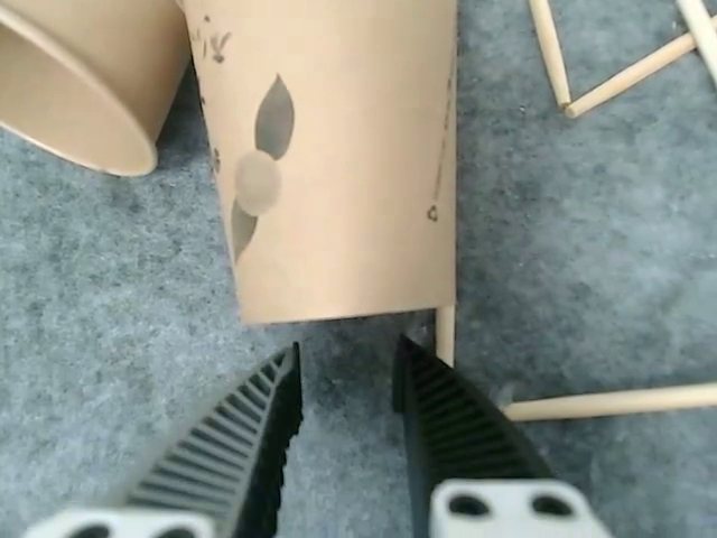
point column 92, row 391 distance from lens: 14.0 centimetres
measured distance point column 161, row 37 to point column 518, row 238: 9.6 centimetres
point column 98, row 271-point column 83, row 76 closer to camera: point column 83, row 76
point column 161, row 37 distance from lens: 11.2 centimetres
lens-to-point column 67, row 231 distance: 14.7 centimetres
